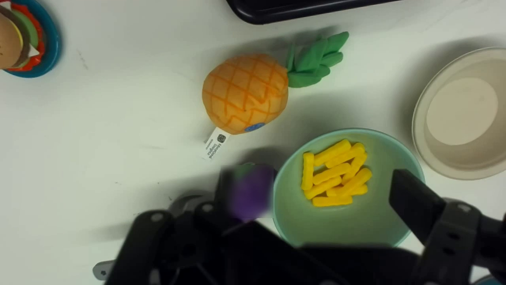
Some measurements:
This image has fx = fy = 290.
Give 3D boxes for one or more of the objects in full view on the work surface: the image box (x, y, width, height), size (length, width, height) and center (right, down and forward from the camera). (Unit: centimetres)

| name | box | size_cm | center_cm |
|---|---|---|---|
| orange pineapple plush toy | [202, 54, 86, 80] | [9.0, 7.4, 8.3] | [-0.6, -6.0, 32.8] |

